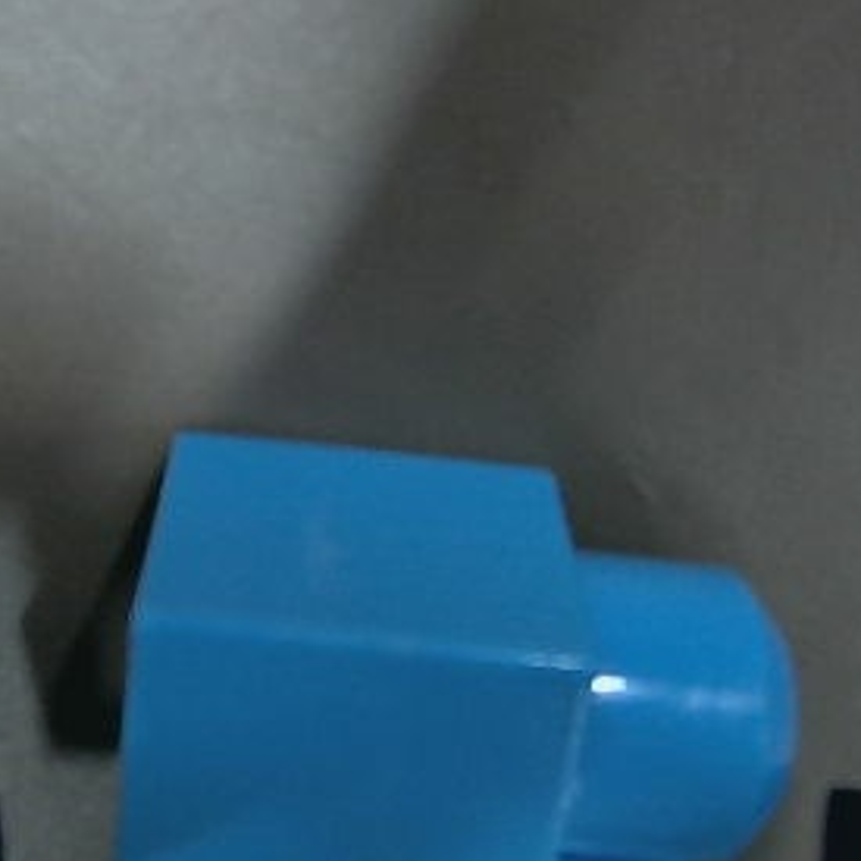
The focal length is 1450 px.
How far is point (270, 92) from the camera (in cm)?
12.9
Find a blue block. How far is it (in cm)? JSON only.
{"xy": [430, 731], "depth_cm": 11.9}
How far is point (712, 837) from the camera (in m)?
0.131
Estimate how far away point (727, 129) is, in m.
0.129
